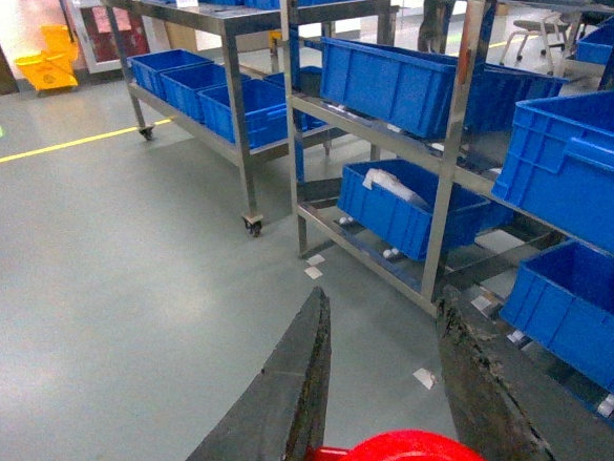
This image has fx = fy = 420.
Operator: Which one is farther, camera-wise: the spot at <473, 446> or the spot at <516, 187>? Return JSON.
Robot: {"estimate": "spot at <516, 187>"}
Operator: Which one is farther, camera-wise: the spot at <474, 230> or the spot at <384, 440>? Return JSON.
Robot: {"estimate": "spot at <474, 230>"}
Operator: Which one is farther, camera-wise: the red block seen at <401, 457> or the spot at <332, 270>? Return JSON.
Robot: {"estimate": "spot at <332, 270>"}
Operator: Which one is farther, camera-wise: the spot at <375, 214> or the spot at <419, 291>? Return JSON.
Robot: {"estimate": "spot at <375, 214>"}
